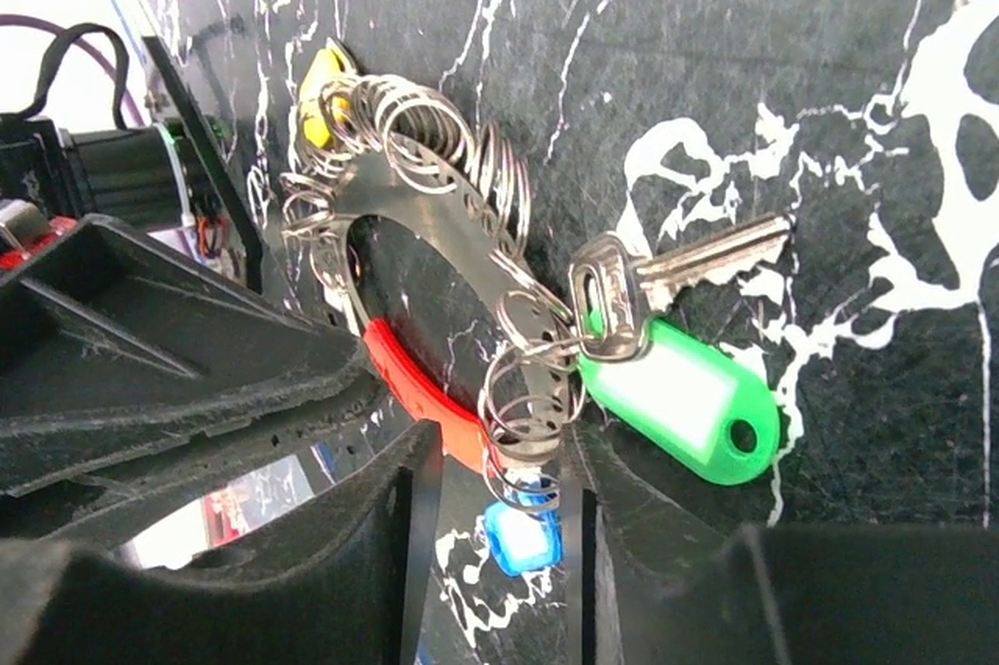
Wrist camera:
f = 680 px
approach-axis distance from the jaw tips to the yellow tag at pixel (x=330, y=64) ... 4.9 inches
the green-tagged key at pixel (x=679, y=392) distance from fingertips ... 1.8 inches
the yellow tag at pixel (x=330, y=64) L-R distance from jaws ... 2.1 inches left
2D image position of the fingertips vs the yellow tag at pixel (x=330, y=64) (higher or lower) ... lower
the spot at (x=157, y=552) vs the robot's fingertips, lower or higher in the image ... lower
